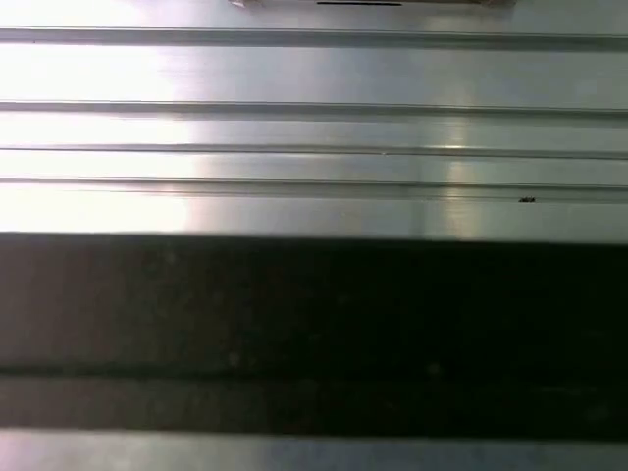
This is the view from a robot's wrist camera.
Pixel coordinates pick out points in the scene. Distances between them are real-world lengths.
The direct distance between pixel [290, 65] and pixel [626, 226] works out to 8 inches.
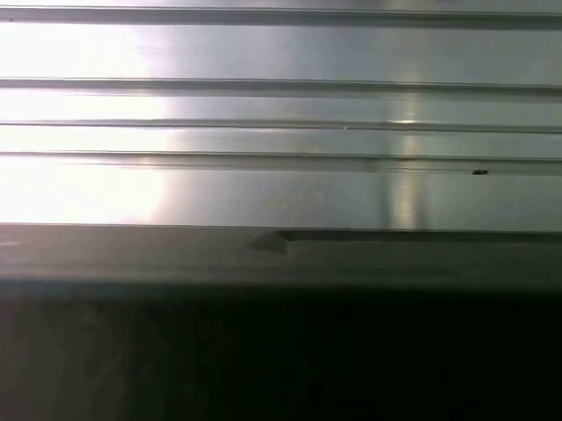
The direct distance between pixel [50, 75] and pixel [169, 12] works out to 3 inches.
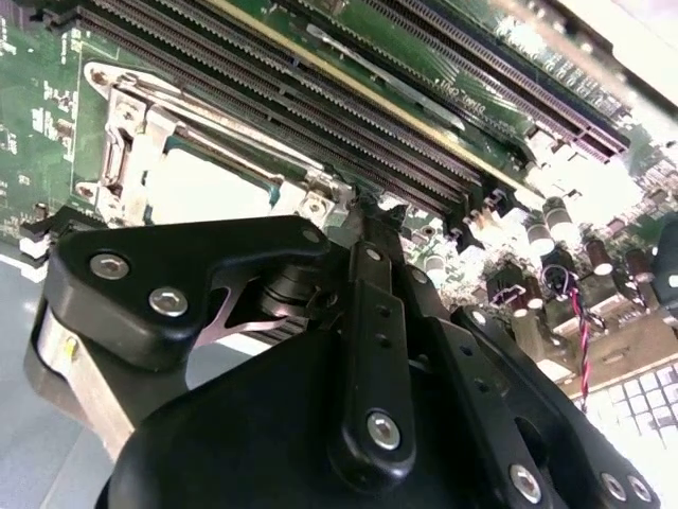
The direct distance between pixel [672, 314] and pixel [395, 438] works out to 5 inches.
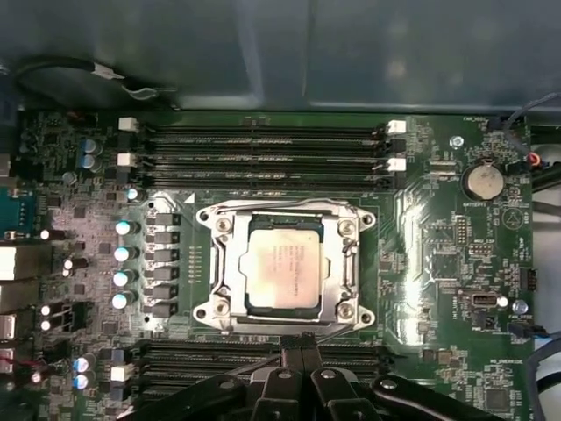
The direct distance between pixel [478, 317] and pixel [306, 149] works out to 5 inches.
